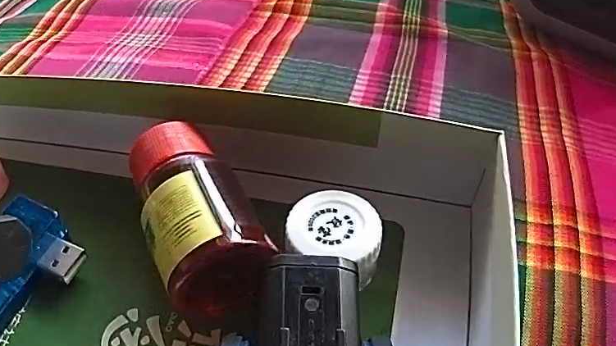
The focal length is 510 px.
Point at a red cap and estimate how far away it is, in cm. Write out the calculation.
Pixel: (160, 143)
Edge pixels: (129, 163), (198, 133)
Size in pixels = √((198 − 129)² + (163 − 133)²) = 75 px
True size ≈ 2.3 cm
Distance = focal length × true size / size in pixels = 510 × 2.3 / 75 = 15.6 cm
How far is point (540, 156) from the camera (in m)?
0.190
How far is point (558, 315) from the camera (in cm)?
14.3
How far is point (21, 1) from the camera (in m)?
0.292
